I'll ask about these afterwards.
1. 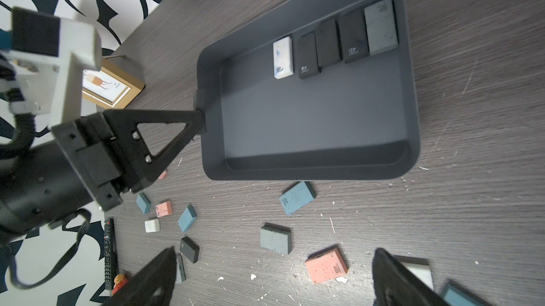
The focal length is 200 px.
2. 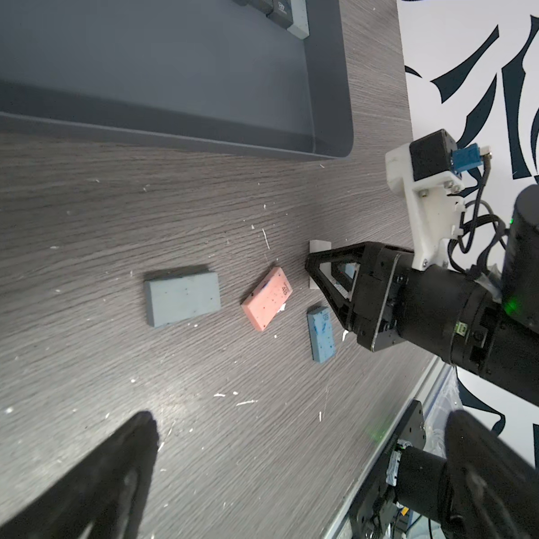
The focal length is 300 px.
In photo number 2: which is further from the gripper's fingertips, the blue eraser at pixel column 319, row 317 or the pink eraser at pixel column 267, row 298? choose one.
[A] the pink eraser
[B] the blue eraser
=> B
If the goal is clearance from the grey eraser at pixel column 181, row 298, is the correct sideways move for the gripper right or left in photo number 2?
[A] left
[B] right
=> B
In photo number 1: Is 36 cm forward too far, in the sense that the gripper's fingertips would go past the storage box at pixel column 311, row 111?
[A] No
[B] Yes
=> B
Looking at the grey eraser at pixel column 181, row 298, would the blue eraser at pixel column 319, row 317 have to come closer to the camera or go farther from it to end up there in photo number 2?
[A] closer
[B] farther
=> A
